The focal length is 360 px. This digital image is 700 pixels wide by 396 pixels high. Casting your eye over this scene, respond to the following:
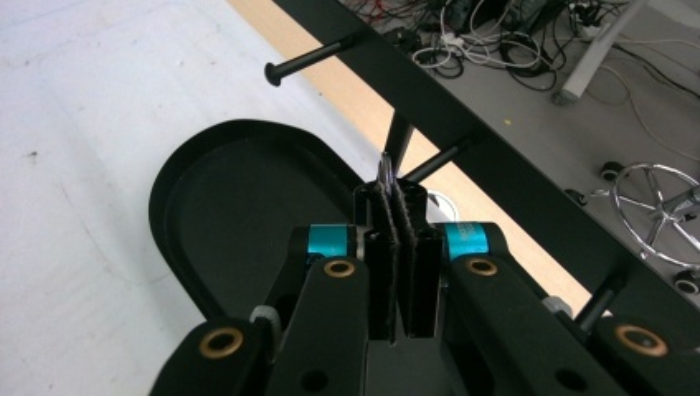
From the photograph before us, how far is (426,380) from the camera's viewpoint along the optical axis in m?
0.262

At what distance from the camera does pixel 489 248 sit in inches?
3.30

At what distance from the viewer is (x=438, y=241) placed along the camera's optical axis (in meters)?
0.081

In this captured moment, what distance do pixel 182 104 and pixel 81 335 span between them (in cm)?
21.3

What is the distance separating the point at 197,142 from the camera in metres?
0.307

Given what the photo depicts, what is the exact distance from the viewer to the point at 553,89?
4.581ft

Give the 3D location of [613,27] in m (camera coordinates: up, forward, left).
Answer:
(0.685, 1.429, -1.059)

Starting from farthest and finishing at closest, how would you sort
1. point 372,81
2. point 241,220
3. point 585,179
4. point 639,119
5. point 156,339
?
point 639,119 → point 585,179 → point 241,220 → point 156,339 → point 372,81

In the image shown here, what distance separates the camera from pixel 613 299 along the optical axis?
116 millimetres

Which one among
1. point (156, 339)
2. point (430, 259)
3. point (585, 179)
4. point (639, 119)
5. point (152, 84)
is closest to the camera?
point (430, 259)

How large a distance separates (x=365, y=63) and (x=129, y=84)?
1.003ft

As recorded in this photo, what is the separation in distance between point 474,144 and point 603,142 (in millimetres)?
1476

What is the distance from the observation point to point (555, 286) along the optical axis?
317 millimetres

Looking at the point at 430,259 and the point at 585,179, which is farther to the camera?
the point at 585,179

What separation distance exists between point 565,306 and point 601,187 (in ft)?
4.607

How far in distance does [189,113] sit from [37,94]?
0.467 ft

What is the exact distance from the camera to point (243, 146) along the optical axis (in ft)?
1.074

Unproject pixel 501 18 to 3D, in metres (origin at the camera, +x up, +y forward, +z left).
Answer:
(0.726, 1.448, -0.616)

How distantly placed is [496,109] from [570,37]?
58.8cm

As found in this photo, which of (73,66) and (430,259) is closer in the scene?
(430,259)

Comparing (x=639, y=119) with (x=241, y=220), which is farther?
(x=639, y=119)

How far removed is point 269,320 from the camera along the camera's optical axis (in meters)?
0.067

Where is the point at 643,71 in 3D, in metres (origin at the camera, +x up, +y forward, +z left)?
(0.532, 1.505, -1.241)
